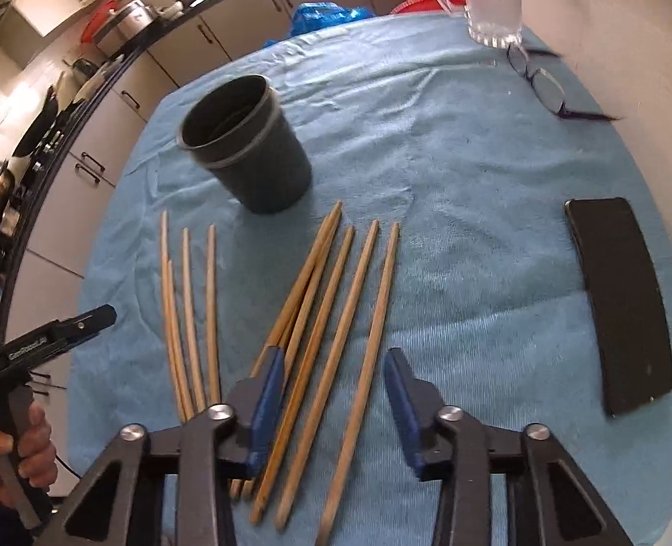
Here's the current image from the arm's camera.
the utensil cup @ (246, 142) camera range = 0.185 m
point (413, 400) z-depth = 0.086 m
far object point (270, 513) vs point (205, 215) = point (205, 215)
